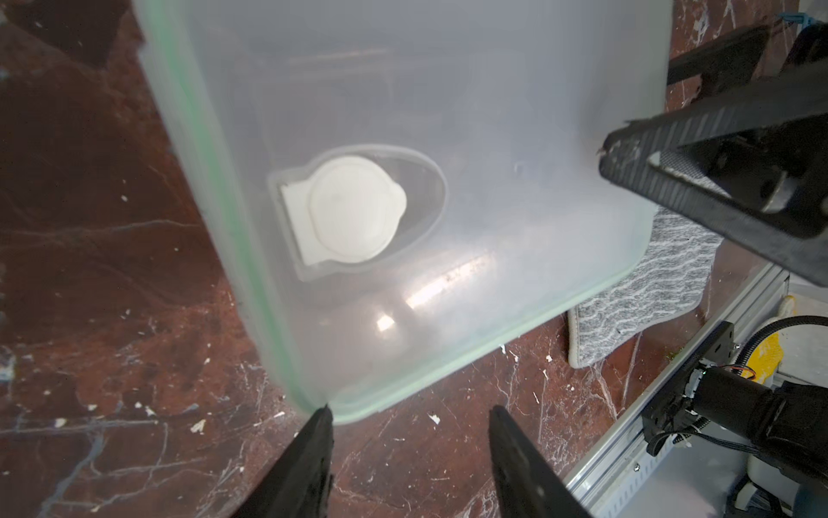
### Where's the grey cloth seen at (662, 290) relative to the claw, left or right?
right

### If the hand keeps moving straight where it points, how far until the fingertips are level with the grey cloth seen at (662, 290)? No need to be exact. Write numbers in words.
twenty centimetres

